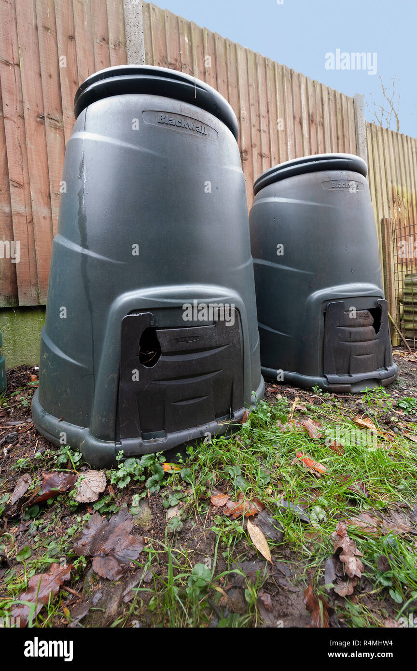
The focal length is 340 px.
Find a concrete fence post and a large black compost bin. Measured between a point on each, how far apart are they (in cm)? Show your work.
Concrete fence post: pixel (360, 127), depth ≈ 271.5 cm
Large black compost bin: pixel (148, 272), depth ≈ 84.9 cm
Difference across the image ≈ 200.0 cm
Depth difference = 271.5 − 84.9 = 186.6 cm
Distance = √(difference across the image² + depth difference²) = √(200.0² + 186.6²) = 273.5 cm
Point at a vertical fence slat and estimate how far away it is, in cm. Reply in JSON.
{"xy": [245, 120], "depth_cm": 209.5}
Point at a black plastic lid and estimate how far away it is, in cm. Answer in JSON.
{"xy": [154, 87], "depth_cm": 87.7}
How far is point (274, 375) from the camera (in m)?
1.438
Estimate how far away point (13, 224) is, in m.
1.487
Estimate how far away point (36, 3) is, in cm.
150.6
